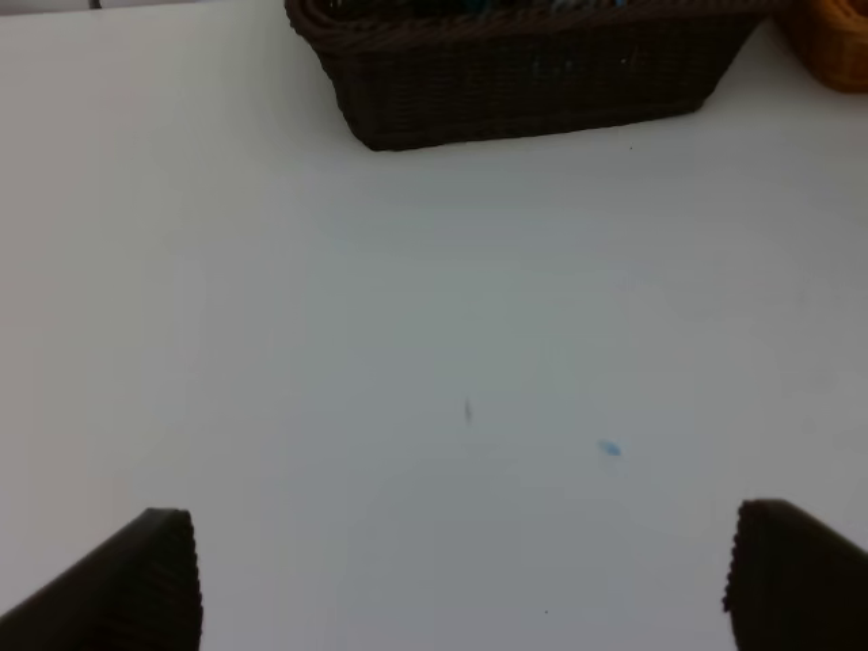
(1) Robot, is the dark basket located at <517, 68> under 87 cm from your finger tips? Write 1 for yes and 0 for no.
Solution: 1
